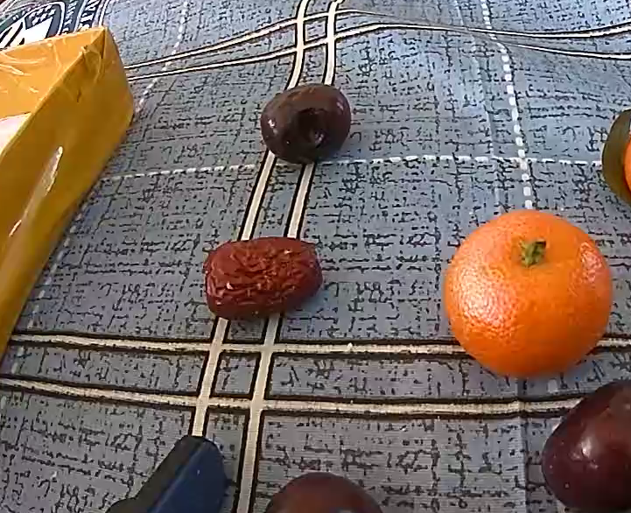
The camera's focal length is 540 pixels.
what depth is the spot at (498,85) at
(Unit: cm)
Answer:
about 17.5 cm
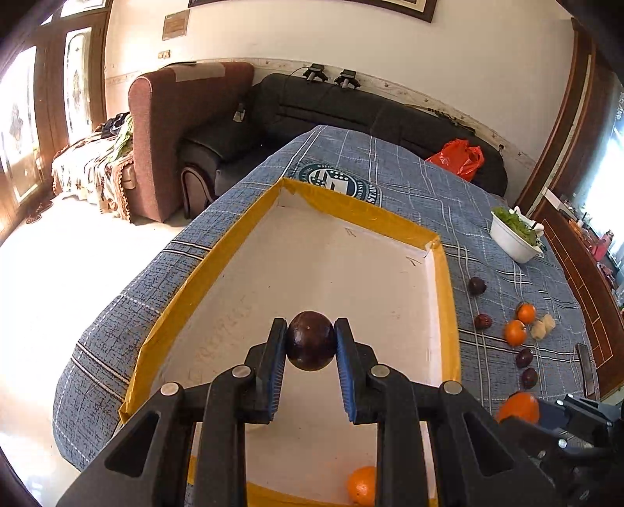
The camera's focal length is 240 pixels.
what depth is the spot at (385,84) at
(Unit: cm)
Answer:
about 125.5 cm
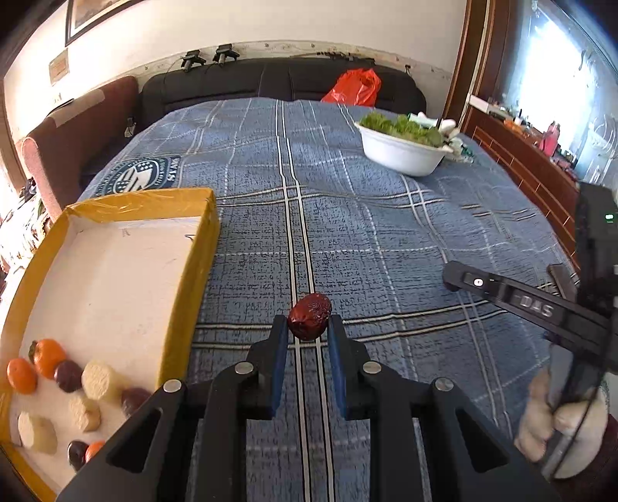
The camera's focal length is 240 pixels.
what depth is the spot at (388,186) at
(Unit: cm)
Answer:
about 27.8 cm
